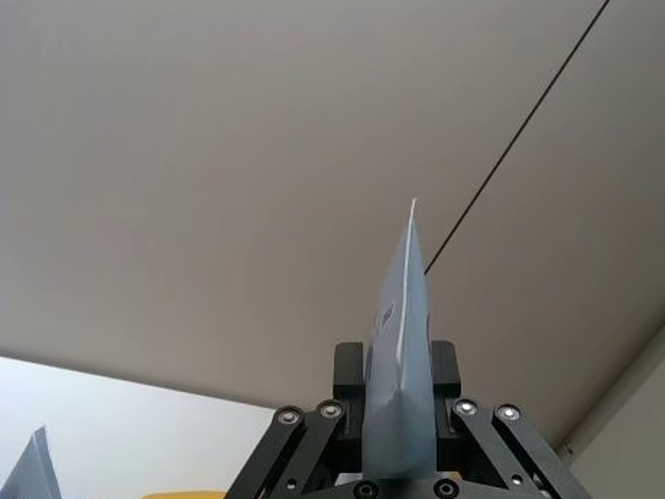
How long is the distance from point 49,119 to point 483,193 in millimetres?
411

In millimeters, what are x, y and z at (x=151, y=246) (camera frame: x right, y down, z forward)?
(-174, -2, 564)

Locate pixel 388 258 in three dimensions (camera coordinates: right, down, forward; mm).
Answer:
(63, 10, 634)

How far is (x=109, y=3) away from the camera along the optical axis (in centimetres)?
45.3

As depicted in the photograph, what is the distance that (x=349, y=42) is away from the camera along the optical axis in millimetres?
499

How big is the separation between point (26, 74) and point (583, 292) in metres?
0.645

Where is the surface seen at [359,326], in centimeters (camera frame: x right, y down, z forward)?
(3.3, 9.2, 67.9)

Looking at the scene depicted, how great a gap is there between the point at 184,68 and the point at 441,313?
0.393m

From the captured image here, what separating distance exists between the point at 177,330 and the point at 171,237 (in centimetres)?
11.4

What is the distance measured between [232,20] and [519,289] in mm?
446

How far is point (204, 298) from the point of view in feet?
1.999

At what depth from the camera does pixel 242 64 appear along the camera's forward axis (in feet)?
1.619

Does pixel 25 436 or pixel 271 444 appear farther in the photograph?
pixel 25 436

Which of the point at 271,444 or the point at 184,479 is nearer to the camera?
the point at 271,444

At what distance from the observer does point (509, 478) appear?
12.2 centimetres

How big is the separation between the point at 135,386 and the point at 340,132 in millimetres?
356

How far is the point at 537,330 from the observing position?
29.15 inches

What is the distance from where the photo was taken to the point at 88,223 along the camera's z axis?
0.537 meters

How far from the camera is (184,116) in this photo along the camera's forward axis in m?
0.507

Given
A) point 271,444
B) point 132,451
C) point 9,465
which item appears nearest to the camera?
point 271,444

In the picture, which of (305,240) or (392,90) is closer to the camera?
(392,90)

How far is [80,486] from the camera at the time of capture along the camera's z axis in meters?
0.492

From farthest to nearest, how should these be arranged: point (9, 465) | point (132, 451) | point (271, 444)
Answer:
point (132, 451)
point (9, 465)
point (271, 444)
